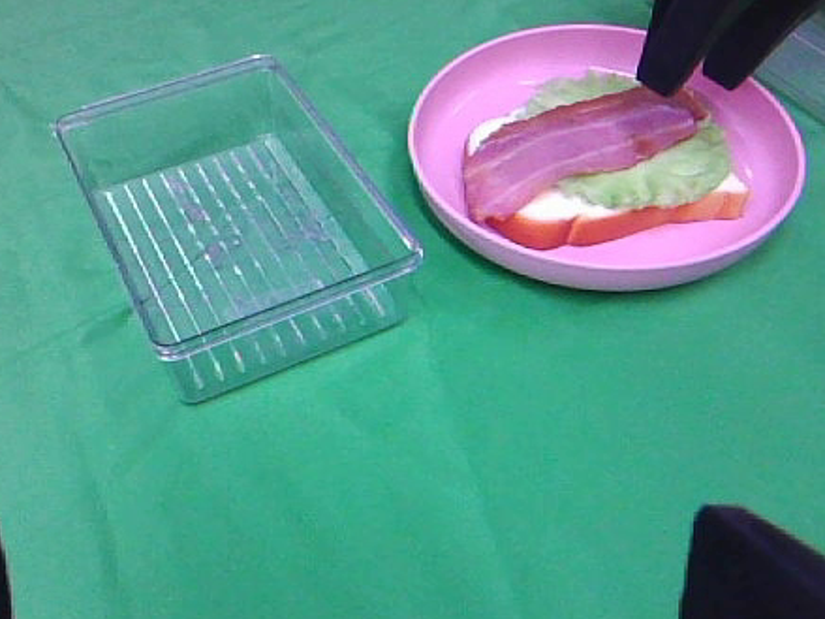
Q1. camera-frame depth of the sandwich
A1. roughly 49.8 centimeters

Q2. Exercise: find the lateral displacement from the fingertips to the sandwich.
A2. right by 14.5 centimeters

